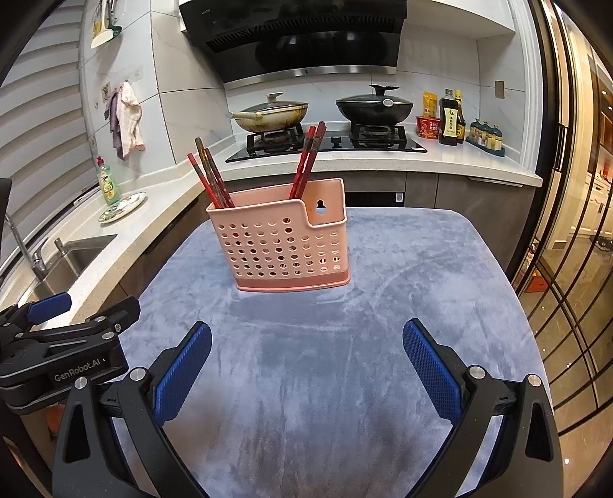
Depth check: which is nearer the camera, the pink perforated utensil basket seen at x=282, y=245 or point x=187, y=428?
point x=187, y=428
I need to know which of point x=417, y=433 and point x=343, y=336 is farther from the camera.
point x=343, y=336
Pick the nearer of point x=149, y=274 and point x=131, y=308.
point x=131, y=308
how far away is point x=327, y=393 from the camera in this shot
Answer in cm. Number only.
23
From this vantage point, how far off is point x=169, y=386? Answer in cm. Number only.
6
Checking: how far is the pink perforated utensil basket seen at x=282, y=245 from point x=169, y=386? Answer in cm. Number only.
26
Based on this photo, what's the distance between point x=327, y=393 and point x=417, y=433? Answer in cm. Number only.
11
